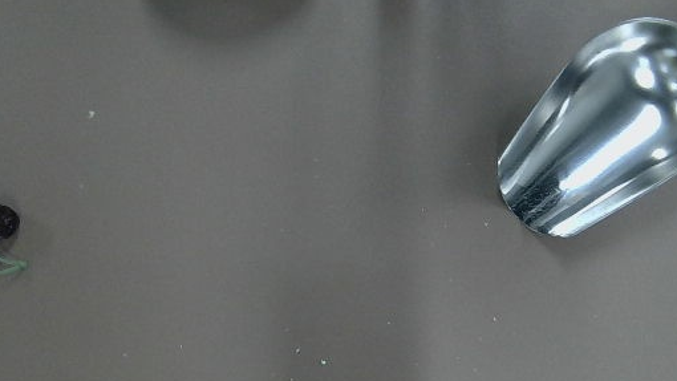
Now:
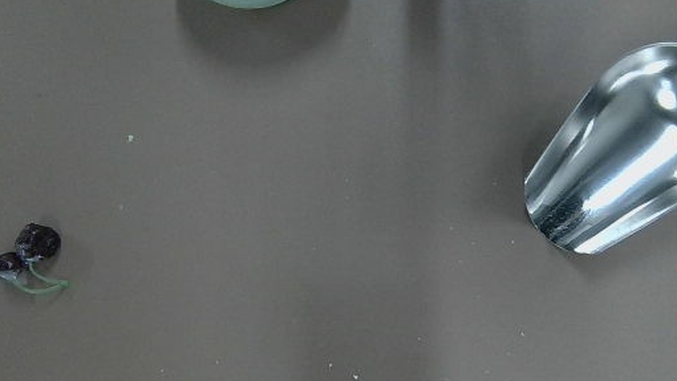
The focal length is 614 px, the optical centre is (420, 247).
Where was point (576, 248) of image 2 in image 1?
[551, 231]
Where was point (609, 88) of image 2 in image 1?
[586, 65]
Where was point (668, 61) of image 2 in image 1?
[646, 38]
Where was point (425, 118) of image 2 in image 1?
[397, 96]
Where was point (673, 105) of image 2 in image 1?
[651, 84]
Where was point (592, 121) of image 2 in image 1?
[568, 99]
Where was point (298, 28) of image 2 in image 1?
[266, 0]
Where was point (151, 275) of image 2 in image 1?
[113, 256]
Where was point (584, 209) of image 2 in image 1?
[560, 190]
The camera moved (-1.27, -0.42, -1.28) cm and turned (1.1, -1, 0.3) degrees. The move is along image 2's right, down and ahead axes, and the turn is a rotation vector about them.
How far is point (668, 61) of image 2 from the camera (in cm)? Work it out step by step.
In image 1: (646, 38)
Lens distortion: small
With the camera's turn undone = (646, 38) rotated by (-1.1, 1, -0.3) degrees = (656, 49)
Disparity in x = 656 - 668 = -12 px
Pixels from centre = 656 - 420 = 236 px
Depth = (focal length * move right - pixels from centre * move ahead) / disparity = (614 * (-1.27) - 236 * (-1.28)) / (-12) = (-779.78 - (-302.08)) / (-12) = -477.7 / (-12) = 39.8 cm
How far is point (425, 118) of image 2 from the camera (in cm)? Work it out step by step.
In image 1: (397, 96)
Lens distortion: small
With the camera's turn undone = (397, 96) rotated by (-1.1, 1, -0.3) degrees = (407, 109)
Disparity in x = 407 - 425 = -18 px
Pixels from centre = 407 - 420 = -13 px
Depth = (focal length * move right - pixels from centre * move ahead) / disparity = (614 * (-1.27) - (-13) * (-1.28)) / (-18) = (-779.78 - 16.64) / (-18) = -796.42 / (-18) = 44.2 cm
